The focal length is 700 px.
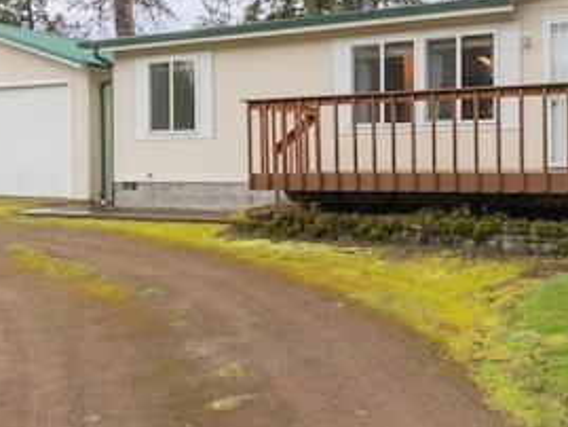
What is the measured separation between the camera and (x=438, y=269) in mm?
7196

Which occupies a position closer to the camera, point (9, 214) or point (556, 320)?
point (556, 320)

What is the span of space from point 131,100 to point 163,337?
8973mm

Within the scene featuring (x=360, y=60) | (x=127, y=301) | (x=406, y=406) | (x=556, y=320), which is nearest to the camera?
(x=406, y=406)

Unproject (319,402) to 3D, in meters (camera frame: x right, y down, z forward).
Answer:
(0.22, 1.02, 3.95)

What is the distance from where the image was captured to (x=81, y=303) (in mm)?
6600

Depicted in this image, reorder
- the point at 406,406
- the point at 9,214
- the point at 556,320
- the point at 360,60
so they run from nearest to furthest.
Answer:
the point at 406,406
the point at 556,320
the point at 360,60
the point at 9,214

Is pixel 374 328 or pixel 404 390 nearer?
pixel 404 390

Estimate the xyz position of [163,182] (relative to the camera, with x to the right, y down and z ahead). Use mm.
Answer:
(-2069, -585, 13441)

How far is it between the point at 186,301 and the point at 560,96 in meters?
5.43

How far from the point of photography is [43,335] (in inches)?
223

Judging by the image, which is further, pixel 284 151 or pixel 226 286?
pixel 284 151

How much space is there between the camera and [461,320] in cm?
536

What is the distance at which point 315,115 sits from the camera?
9752 millimetres

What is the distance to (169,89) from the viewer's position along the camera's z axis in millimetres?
13244

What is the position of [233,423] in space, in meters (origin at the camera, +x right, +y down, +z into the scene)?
(-0.22, 1.04, 3.77)

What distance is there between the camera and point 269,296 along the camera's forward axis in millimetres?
6442

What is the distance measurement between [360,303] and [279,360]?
1521 mm

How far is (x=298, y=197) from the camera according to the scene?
10.0 m

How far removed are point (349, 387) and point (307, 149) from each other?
5.93 m

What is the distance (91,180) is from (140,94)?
2.56m

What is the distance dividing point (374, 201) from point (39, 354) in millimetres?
5224

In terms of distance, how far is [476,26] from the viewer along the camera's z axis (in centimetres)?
981
